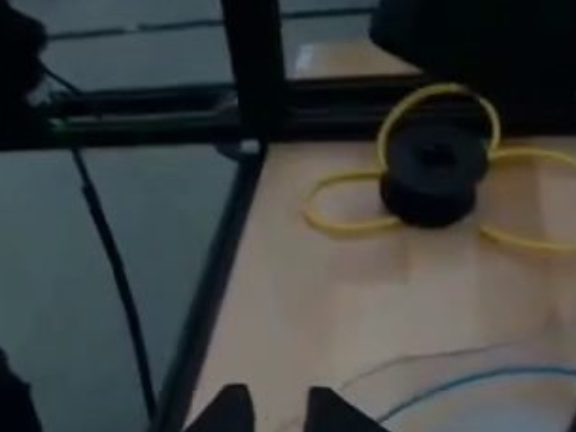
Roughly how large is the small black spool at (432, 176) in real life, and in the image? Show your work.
True span ≈ 7.3 cm
Endpoints: (422, 226), (444, 124)
Apparent span = √((444 − 422)² + (226 − 124)²) = 104 px
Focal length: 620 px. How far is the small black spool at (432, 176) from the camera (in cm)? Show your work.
Distance = focal length × true span / apparent span = 620 × 7.3 / 104 = 43.5 cm
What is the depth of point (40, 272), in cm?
161.4
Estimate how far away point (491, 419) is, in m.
0.319
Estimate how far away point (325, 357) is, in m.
0.366
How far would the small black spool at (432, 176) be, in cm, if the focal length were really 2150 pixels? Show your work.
Distance = focal length × true span / apparent span = 2150 × 7.3 / 104 = 150.9 cm
